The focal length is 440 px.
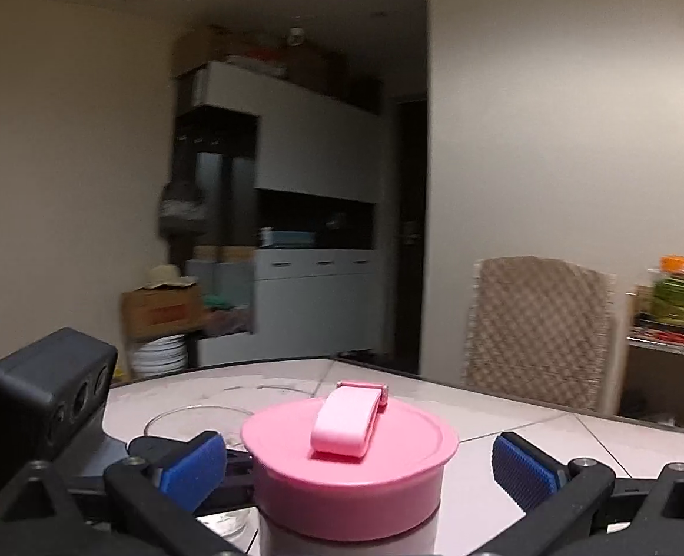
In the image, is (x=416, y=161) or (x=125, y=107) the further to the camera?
(x=416, y=161)

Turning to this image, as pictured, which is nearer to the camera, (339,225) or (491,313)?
(491,313)

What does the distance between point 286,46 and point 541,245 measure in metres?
2.10

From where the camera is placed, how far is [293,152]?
2.65 m

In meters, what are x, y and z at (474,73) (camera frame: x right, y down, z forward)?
(0.458, -0.742, 1.401)

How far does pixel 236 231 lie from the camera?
258.1 cm

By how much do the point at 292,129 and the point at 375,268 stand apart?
1232 mm

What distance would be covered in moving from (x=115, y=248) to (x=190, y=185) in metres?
0.55

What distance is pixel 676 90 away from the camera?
0.95 metres

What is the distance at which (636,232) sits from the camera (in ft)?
3.54

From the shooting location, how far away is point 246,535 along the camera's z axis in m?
0.29

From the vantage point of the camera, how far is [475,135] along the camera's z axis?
1417 millimetres

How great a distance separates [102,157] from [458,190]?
1.82 metres

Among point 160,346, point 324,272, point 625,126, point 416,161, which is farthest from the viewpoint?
point 416,161

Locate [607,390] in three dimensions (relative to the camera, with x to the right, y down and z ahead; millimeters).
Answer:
(776, 307, 1082)

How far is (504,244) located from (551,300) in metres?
0.29

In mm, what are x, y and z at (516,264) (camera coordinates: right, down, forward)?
(505, -48, 1208)

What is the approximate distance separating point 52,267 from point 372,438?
2.29 m

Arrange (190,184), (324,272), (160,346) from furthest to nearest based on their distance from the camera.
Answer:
(324,272)
(190,184)
(160,346)

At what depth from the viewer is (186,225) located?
2.39 m

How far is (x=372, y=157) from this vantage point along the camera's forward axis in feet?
10.59

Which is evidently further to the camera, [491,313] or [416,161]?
[416,161]

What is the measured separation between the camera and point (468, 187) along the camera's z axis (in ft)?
4.75
